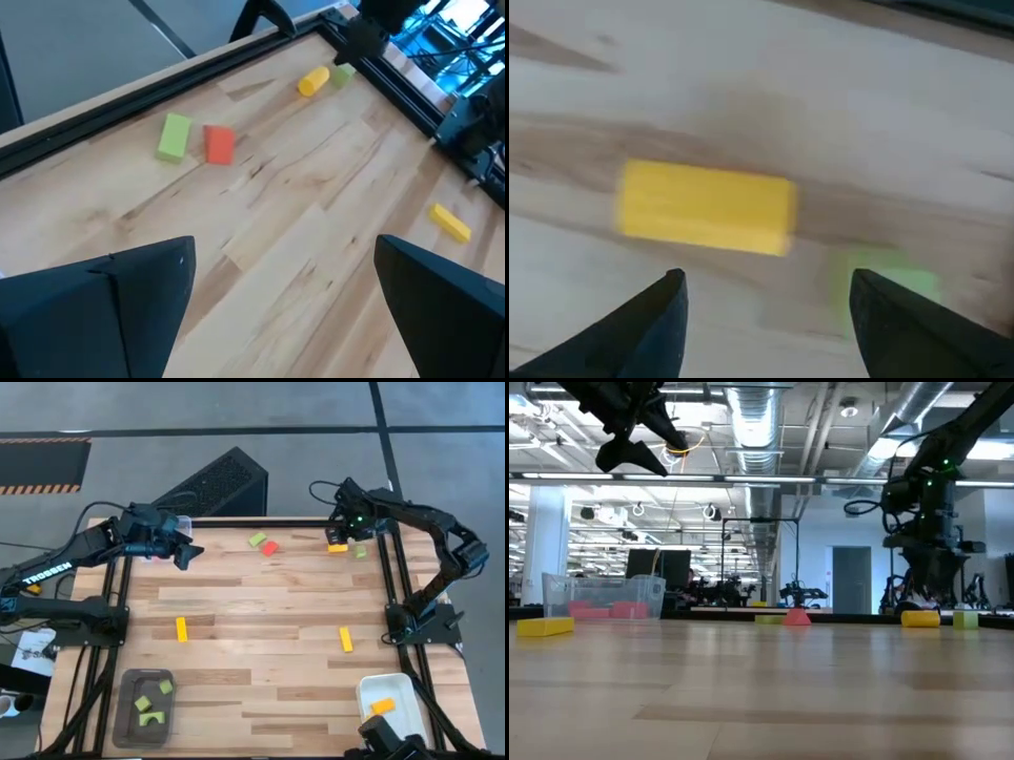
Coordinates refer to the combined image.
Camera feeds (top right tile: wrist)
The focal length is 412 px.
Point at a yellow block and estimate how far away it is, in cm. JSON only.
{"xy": [706, 206], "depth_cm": 14.3}
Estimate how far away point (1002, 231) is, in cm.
17.0
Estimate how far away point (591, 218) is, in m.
0.170
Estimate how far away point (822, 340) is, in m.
0.182
